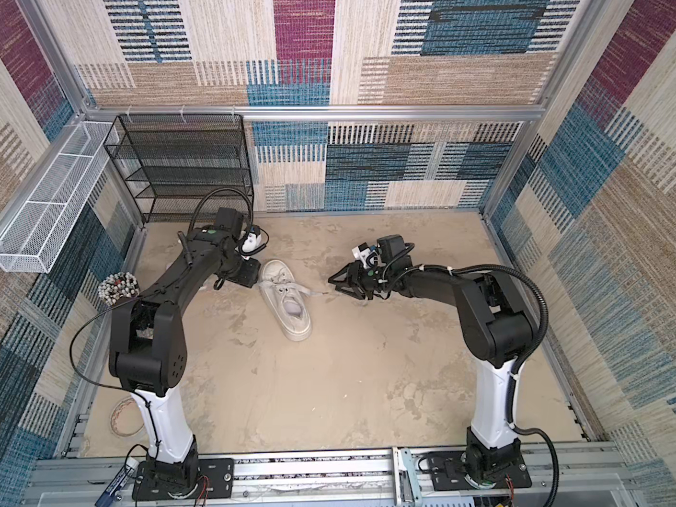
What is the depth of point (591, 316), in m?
0.833
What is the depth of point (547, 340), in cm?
98.3
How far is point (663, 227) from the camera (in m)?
0.660
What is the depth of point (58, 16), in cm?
79.0
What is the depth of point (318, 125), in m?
1.019
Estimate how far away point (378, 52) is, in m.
0.861
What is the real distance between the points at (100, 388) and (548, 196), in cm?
124.7
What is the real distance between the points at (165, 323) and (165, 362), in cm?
5.4
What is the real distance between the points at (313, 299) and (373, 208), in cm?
43.3
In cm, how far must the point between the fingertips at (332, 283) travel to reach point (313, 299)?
8.0
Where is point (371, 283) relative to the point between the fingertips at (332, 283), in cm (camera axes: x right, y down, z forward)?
8.9, -1.0, -8.8
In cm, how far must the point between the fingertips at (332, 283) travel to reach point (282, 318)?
16.5
